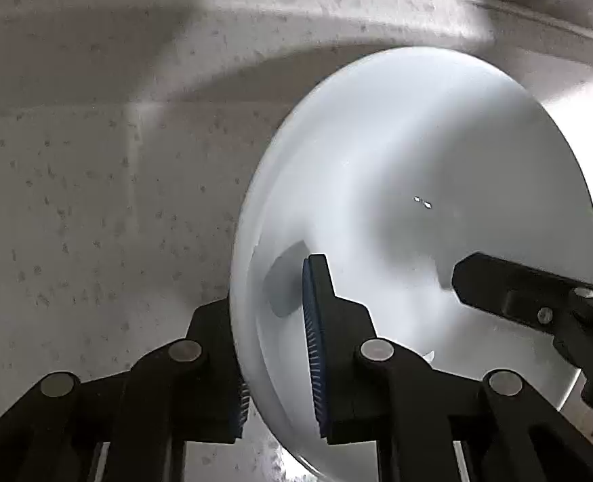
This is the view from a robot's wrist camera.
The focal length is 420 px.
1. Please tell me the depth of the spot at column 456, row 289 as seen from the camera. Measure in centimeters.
15.0
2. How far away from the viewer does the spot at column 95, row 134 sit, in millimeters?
114
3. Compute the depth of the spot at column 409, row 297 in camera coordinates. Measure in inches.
5.9
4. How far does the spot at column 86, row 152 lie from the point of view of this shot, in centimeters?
11.3
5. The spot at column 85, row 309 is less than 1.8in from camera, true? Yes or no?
no
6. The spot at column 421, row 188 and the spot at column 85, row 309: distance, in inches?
4.6
